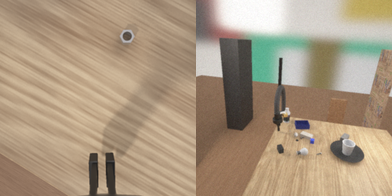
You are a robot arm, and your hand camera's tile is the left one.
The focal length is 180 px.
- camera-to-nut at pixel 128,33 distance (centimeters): 14.0
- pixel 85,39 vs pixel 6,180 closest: pixel 85,39
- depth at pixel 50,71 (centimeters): 14.6
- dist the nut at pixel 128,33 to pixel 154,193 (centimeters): 12.3
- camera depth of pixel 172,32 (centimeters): 14.1
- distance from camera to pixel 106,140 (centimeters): 14.2
